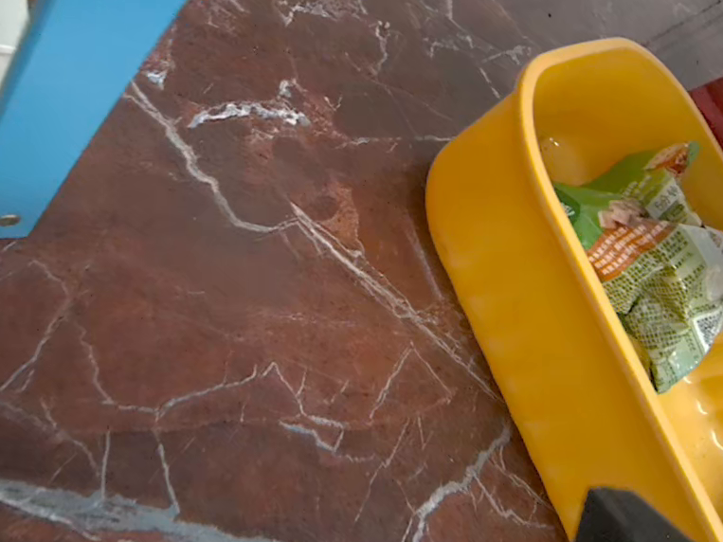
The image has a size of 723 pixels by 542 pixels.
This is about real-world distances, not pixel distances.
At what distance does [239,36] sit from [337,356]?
0.120 m

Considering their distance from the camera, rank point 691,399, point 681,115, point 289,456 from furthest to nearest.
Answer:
point 691,399 → point 681,115 → point 289,456

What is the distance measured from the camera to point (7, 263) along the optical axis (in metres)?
0.162

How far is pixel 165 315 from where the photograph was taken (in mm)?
189

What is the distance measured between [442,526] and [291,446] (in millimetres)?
65

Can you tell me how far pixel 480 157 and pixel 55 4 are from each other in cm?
17.7

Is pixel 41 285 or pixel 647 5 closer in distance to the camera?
pixel 41 285

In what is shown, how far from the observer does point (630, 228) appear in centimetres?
28.5

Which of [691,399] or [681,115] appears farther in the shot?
[691,399]

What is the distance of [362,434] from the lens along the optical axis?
0.227 m

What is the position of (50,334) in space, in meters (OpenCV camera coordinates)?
(-0.084, 0.016, 0.166)

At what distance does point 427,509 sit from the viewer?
0.237m

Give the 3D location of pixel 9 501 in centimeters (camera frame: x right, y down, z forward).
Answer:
(-8.5, 5.1, 15.2)

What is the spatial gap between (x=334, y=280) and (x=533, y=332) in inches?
2.82

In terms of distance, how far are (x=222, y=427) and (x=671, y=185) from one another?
0.702 feet

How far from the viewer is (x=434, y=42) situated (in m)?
0.324

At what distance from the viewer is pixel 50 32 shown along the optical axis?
92mm

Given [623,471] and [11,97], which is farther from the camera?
[623,471]

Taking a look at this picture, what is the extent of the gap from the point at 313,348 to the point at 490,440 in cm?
8.5

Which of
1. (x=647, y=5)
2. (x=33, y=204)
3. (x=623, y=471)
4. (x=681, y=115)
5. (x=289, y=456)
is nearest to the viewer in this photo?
(x=33, y=204)

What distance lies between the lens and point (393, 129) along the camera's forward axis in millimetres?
283

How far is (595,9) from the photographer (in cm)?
47.3

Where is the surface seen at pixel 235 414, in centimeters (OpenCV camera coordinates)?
(-3.9, 3.9, 19.7)
